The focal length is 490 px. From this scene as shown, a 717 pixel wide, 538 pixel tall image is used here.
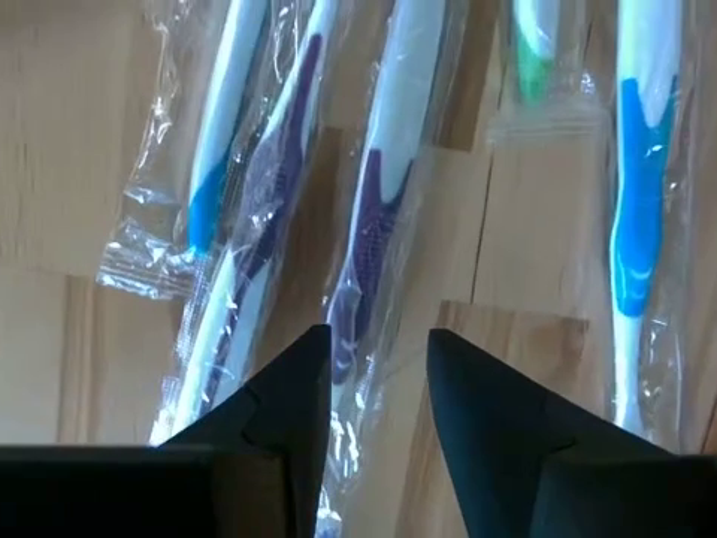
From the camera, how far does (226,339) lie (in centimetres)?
11.6

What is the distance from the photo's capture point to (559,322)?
13.5cm

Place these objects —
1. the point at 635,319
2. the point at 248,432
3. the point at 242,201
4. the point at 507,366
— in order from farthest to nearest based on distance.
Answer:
the point at 635,319, the point at 242,201, the point at 507,366, the point at 248,432

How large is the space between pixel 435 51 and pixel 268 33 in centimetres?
4.0

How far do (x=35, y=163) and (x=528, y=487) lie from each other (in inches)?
4.89

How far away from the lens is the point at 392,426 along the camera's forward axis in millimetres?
135

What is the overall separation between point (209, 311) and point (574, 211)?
0.10 m

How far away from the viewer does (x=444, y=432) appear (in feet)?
0.31

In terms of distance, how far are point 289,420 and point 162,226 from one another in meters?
0.07

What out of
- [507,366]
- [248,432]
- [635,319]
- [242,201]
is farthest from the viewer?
[635,319]

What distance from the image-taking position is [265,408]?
6.7cm

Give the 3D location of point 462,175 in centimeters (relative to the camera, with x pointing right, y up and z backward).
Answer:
(2.6, 2.4, -12.5)

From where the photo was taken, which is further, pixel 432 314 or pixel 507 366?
pixel 432 314

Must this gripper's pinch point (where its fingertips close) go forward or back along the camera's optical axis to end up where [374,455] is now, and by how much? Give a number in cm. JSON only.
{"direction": "forward", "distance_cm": 2.6}

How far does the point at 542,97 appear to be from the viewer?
12.2 centimetres

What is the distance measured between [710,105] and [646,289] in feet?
0.17

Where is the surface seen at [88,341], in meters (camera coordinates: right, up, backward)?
(-0.070, -0.019, -0.121)

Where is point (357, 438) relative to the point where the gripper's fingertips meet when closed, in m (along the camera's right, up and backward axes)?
(-0.005, -0.027, -0.024)

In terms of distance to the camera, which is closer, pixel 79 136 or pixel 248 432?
pixel 248 432

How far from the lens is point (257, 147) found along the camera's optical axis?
108 millimetres

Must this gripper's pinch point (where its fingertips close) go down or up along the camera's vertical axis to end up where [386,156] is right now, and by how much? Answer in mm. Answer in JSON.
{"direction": "up", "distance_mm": 47}

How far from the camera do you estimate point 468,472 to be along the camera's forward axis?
0.08 m

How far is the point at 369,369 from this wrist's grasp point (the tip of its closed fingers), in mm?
23

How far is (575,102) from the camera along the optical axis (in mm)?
124

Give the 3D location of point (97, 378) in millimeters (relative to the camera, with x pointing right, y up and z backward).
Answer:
(-69, -29, -123)

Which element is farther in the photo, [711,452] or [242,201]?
[711,452]

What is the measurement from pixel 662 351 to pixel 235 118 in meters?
0.13
